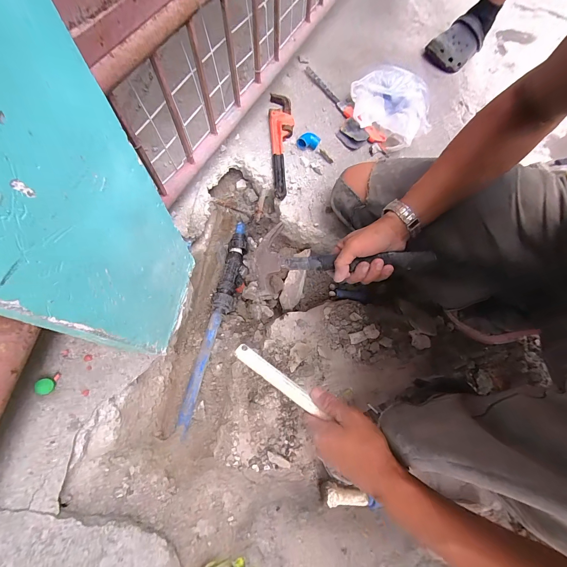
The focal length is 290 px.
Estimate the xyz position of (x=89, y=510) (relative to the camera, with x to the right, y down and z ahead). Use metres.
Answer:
(-0.244, 0.285, 0.361)

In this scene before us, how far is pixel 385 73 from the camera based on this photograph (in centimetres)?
68.1

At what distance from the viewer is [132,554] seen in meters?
0.346

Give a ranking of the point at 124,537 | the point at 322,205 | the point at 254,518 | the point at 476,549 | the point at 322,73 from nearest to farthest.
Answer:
the point at 476,549, the point at 124,537, the point at 254,518, the point at 322,205, the point at 322,73

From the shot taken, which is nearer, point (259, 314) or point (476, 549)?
point (476, 549)

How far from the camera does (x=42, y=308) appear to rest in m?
0.202

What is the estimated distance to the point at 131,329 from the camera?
0.330 m

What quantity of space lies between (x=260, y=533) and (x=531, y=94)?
0.679m

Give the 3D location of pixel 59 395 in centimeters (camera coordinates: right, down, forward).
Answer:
(-27.8, 13.9, 35.7)

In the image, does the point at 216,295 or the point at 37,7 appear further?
the point at 216,295

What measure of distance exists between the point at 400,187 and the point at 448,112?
1.773 ft

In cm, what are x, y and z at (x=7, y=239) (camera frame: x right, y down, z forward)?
(-16.2, -2.6, 16.9)

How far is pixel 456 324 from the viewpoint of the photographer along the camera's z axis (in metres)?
0.607

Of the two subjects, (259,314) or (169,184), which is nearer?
(169,184)

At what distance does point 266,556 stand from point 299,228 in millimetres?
533

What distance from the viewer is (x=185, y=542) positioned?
1.251ft

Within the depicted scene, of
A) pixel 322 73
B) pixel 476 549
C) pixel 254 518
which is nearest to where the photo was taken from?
pixel 476 549

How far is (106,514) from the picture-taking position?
36.8 cm

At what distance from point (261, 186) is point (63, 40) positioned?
458 mm

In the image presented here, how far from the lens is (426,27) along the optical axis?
35.32 inches

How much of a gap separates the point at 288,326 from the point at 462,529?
362 millimetres

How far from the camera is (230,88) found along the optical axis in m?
0.625

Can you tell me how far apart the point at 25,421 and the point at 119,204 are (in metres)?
0.296
